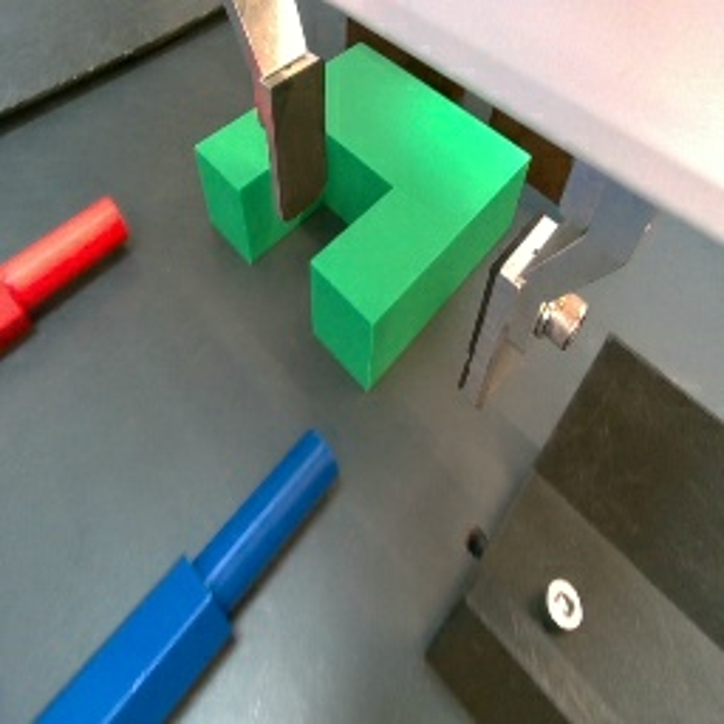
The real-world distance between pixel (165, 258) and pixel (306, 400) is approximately eighty-four millimetres.
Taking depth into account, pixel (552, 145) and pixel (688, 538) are one hundred forty-two millimetres apart.
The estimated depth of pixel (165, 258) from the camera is one hundred ninety-two millimetres.
